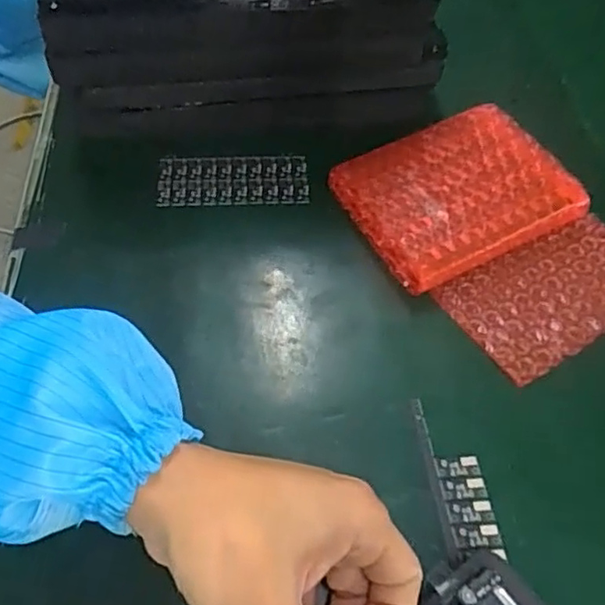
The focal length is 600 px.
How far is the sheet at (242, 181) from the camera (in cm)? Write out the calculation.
Edges: (155, 182), (310, 180)
True size ≈ 10.2 cm
Apparent size = √((310 − 155)² + (182 − 180)²) = 155 px
Distance from the camera = focal length × true size ÷ apparent size = 600 × 10.2 ÷ 155 = 39.5 cm
